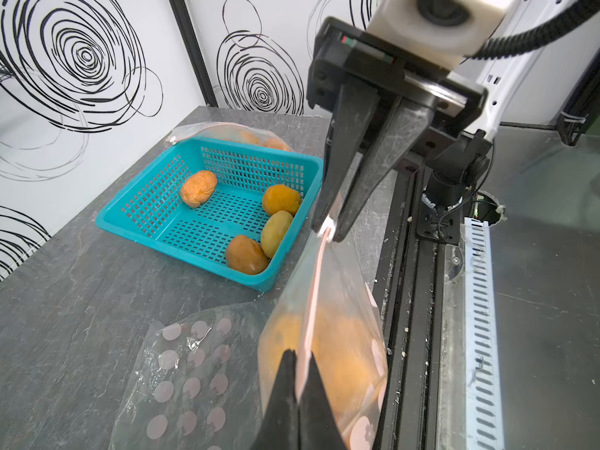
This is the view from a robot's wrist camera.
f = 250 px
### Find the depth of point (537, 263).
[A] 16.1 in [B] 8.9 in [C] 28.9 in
[A]

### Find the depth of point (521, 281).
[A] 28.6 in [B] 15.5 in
[B]

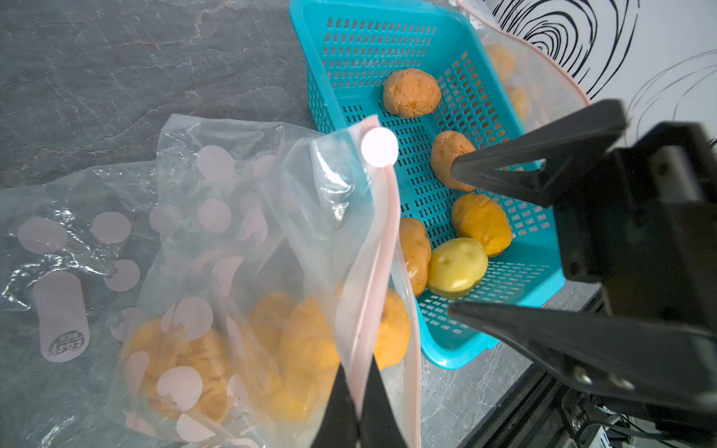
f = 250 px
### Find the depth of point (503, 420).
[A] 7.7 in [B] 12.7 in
[B]

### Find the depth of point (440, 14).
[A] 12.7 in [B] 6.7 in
[A]

